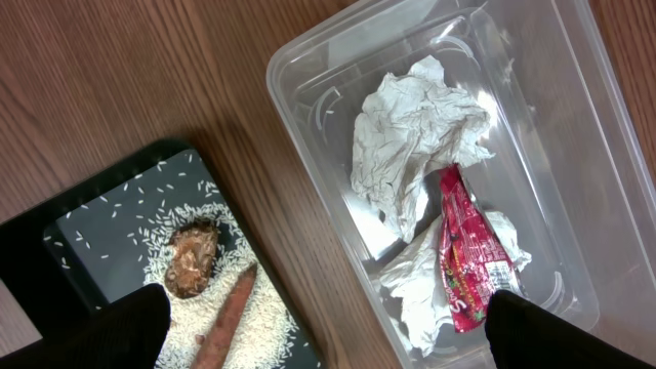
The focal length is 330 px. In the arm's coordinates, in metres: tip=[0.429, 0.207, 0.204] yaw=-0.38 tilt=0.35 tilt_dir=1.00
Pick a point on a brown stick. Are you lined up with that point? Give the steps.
Brown stick: at (212, 353)
Where the gripper would land: (312, 195)
Gap right in the image: about -0.087 m
Gap up in the image: about -0.134 m
Image right, in the arm's axes = (cos(yaw), sin(yaw)) = (cos(-0.38), sin(-0.38)) = (0.929, -0.371)
Image up, in the arm's axes = (-sin(yaw), cos(yaw)) = (0.371, 0.929)
Move = gap right * image right + gap up * image up = -0.087 * (0.929, -0.371) + (-0.134) * (0.371, 0.929) = (-0.131, -0.092) m
New position = tip + move = (0.429, 0.207) + (-0.131, -0.092) = (0.298, 0.115) m
Distance to move = sqrt((-0.131)^2 + (-0.092)^2) = 0.160 m
Lined up (within 0.02 m)? 0.160 >= 0.02, so no
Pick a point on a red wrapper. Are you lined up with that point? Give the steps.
Red wrapper: at (477, 268)
Where the gripper would land: (312, 195)
Gap right in the image: about 0.134 m
Gap up in the image: about -0.053 m
Image right, in the arm's axes = (cos(yaw), sin(yaw)) = (cos(-0.38), sin(-0.38)) = (0.929, -0.371)
Image up, in the arm's axes = (-sin(yaw), cos(yaw)) = (0.371, 0.929)
Move = gap right * image right + gap up * image up = 0.134 * (0.929, -0.371) + (-0.053) * (0.371, 0.929) = (0.105, -0.099) m
New position = tip + move = (0.429, 0.207) + (0.105, -0.099) = (0.534, 0.108) m
Distance to move = sqrt(0.105^2 + (-0.099)^2) = 0.144 m
Lined up (within 0.02 m)? 0.144 >= 0.02, so no
